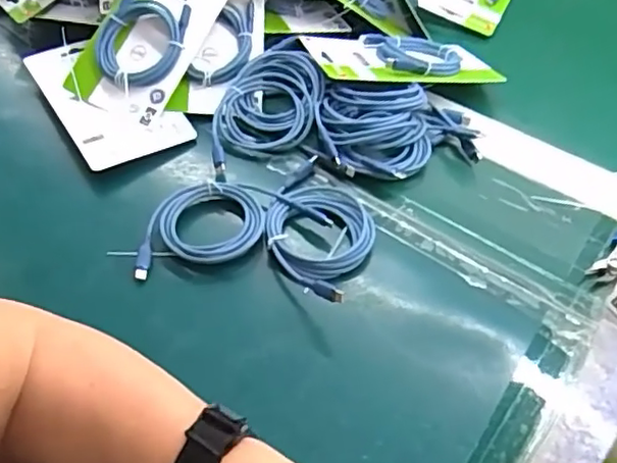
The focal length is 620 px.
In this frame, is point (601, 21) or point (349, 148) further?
point (601, 21)

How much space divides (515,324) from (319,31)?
1.200ft

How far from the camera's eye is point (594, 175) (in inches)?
21.92

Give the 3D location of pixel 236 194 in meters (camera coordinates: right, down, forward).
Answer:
(-0.061, -0.031, 0.508)

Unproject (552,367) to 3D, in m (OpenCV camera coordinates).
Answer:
(0.164, 0.093, 0.436)

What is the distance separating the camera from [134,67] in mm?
565

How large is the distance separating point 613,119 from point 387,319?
1.059 ft

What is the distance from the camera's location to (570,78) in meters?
0.66

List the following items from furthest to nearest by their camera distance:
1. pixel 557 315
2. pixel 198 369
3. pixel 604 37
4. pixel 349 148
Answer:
pixel 604 37, pixel 349 148, pixel 557 315, pixel 198 369

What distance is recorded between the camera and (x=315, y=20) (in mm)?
656

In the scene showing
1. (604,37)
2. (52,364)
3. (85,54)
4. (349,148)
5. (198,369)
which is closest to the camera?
(52,364)

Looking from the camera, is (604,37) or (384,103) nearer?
(384,103)

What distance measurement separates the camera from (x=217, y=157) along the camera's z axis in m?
0.53

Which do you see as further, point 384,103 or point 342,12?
point 342,12

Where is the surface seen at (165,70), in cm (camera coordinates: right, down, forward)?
(-13.1, -14.5, 56.0)

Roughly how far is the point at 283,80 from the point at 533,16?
323mm

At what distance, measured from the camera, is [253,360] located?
16.56 inches

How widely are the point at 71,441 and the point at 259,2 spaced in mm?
451

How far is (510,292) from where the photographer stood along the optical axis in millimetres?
471

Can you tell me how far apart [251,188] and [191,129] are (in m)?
0.10

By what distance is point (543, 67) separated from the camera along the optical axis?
2.205 ft

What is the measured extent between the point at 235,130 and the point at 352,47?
15.4cm

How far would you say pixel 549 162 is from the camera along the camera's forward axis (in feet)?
1.84
